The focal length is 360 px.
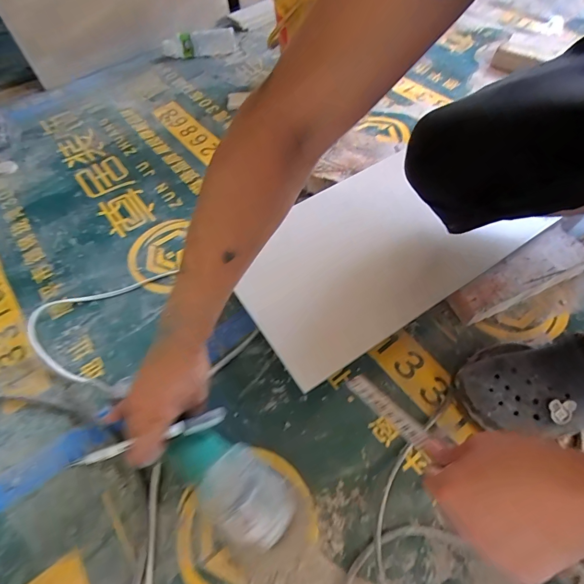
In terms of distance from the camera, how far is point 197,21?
1.110 m

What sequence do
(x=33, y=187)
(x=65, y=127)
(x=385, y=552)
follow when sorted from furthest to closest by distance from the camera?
1. (x=65, y=127)
2. (x=33, y=187)
3. (x=385, y=552)

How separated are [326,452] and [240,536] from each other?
14.0cm

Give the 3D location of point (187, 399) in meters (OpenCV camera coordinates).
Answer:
(-0.112, 0.115, 0.383)

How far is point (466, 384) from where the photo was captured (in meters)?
0.442

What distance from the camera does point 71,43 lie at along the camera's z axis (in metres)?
0.911

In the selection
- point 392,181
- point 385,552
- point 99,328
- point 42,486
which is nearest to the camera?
point 385,552

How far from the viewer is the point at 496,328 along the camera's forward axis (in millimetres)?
527

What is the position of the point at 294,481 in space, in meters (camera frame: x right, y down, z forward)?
(0.003, 0.233, 0.441)

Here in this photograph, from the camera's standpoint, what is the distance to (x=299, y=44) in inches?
10.49

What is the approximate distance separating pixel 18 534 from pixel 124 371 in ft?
0.696

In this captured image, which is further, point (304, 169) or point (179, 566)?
point (179, 566)

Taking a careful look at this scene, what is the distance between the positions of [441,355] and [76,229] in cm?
68.0

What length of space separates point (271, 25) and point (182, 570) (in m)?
1.355

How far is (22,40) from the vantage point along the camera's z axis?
0.853 metres

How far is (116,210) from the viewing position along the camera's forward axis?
0.701 metres

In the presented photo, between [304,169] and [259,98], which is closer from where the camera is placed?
[259,98]

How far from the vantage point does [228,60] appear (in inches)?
39.60

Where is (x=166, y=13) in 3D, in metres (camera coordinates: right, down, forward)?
(-0.356, -0.791, 1.017)

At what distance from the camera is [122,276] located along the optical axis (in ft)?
2.035

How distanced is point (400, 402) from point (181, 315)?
314mm

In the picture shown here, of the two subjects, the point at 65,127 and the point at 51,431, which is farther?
the point at 65,127

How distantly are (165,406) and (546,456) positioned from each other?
32.6cm
